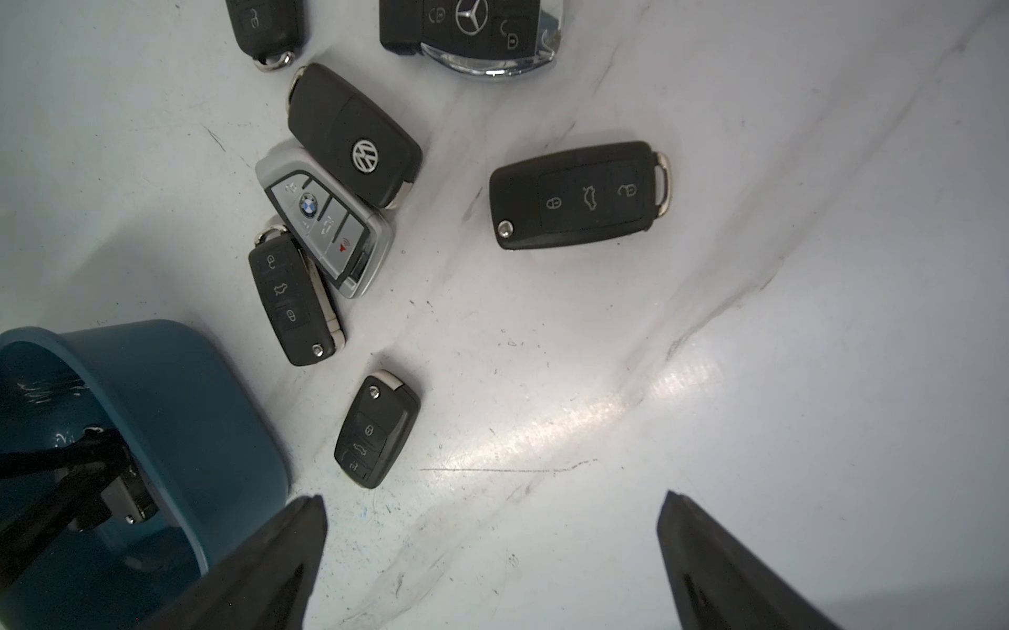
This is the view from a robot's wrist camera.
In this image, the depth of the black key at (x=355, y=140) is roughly 15.2 centimetres.
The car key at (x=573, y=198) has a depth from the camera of 13.5 centimetres.
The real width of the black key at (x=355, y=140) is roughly 3.5 centimetres.
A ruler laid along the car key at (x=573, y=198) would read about 7.1 centimetres.
